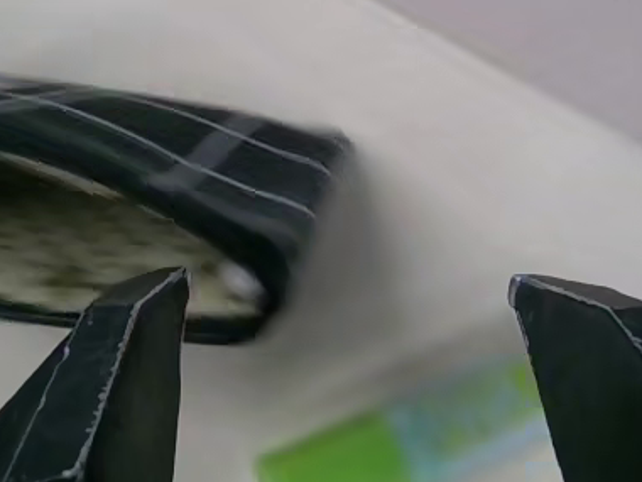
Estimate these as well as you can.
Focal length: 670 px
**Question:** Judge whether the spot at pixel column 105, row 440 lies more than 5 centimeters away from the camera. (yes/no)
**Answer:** Yes.

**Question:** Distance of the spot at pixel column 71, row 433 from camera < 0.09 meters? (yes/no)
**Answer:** Yes.

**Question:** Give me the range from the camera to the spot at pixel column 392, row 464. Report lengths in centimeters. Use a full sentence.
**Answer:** In this image, the depth of the spot at pixel column 392, row 464 is roughly 19.4 centimeters.

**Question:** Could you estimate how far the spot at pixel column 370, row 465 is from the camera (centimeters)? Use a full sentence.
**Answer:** The distance from the camera to the spot at pixel column 370, row 465 is 19.3 centimeters.

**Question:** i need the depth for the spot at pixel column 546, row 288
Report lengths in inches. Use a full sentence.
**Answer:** The spot at pixel column 546, row 288 has a depth from the camera of 3.8 inches.

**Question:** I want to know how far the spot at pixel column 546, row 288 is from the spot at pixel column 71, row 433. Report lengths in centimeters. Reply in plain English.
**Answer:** Straight-line distance, the spot at pixel column 546, row 288 to the spot at pixel column 71, row 433: 6.7 centimeters.

